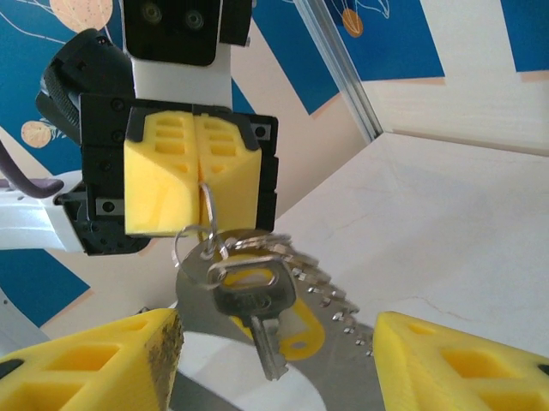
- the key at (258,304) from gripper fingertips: 1.4 cm
